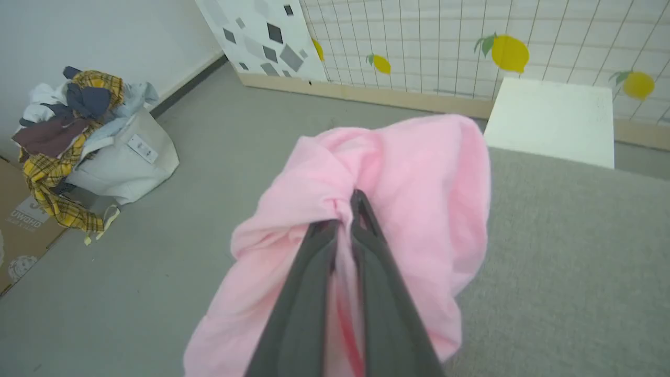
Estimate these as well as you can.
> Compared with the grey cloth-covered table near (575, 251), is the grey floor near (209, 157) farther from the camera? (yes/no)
yes
